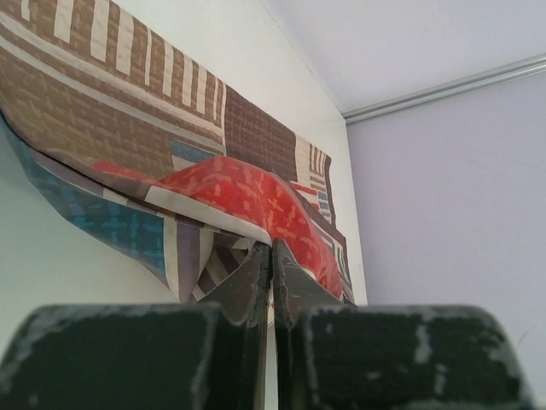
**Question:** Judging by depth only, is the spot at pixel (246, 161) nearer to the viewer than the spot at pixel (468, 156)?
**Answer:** yes

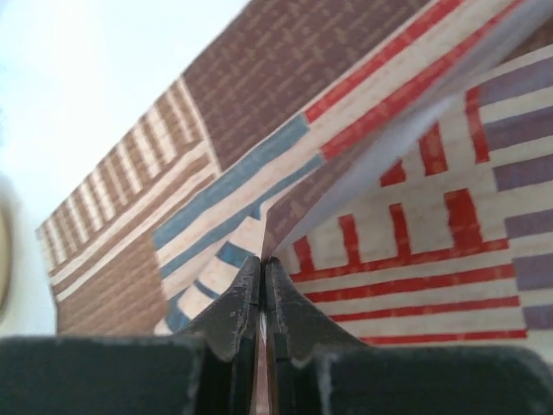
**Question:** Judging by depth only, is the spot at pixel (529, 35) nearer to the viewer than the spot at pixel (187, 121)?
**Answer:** yes

